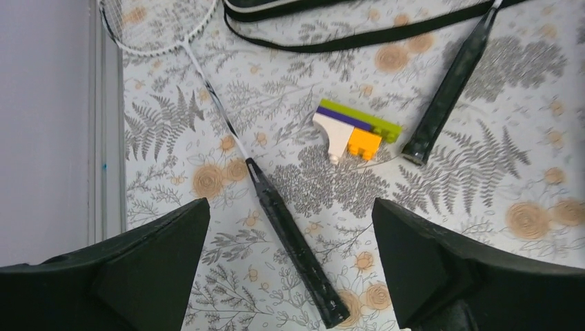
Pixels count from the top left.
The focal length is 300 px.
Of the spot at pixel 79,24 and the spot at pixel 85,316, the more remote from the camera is the spot at pixel 79,24.
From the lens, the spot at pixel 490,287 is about 61 millimeters away.
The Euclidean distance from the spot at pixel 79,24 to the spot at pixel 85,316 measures 597 millimeters.
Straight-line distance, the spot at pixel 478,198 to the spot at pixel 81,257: 354 millimeters.
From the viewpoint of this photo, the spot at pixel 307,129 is 371 millimeters away.
